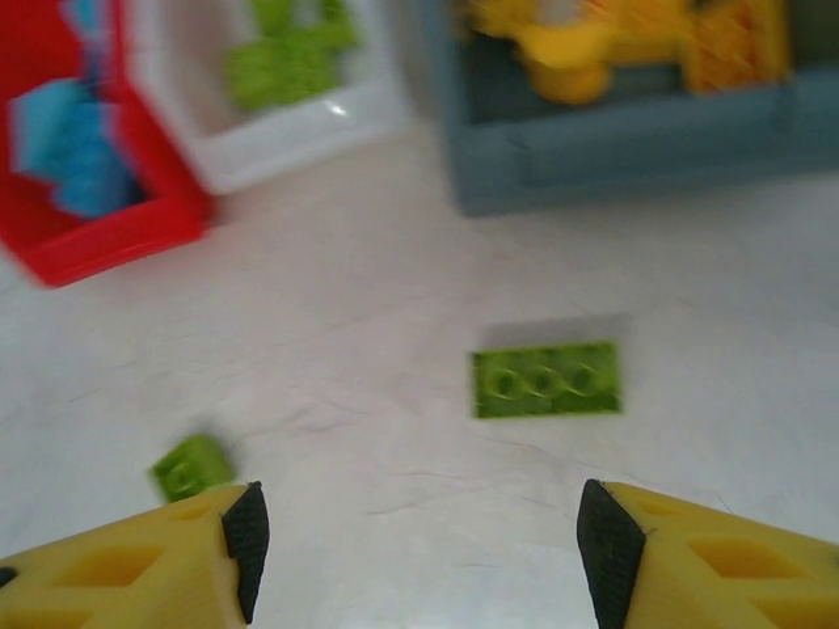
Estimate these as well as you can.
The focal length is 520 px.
**Question:** Sideways direction to move the gripper toward the small brick at (x=193, y=465)?
Options: right | left
**Answer:** left

**Question:** If the grey bin at (x=590, y=144) were slid to the long green brick at (x=547, y=380), which way would it move in the image, down or up?
Options: down | up
**Answer:** down

**Question:** For the small brick at (x=193, y=465), the stationary target, which direction must the grey bin at (x=590, y=144) be moved horizontally in the image?
Options: right | left
**Answer:** left

**Question:** in this photo, which way does the small brick at (x=193, y=465) have to slide to end up at the long green brick at (x=547, y=380): right or left?
Options: right | left
**Answer:** right

**Question:** Is the small brick at (x=193, y=465) located up or down from the grey bin at (x=590, y=144), as seen in the picture?
Options: down | up
**Answer:** down

